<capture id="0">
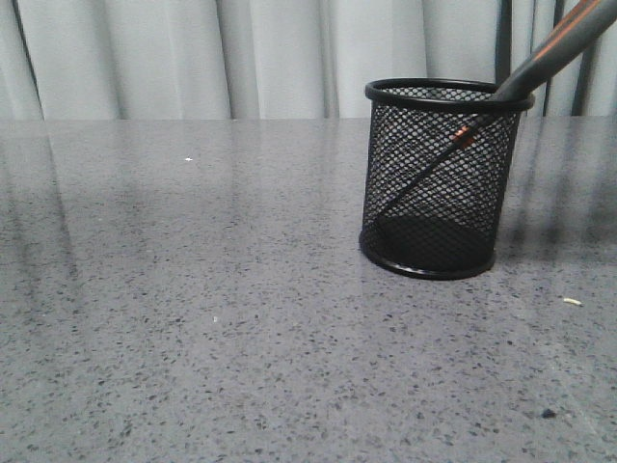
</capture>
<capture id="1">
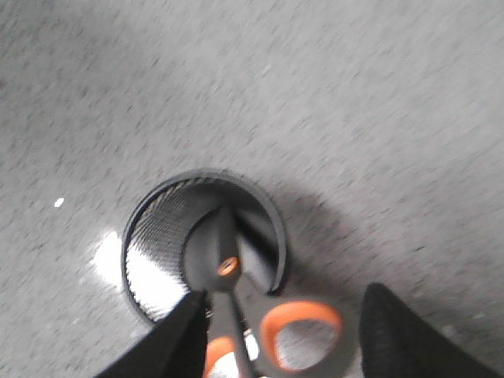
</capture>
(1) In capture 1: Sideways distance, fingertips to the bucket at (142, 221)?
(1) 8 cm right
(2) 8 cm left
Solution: (2)
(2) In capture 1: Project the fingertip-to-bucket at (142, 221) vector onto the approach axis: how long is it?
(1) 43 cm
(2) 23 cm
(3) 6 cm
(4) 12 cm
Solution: (4)
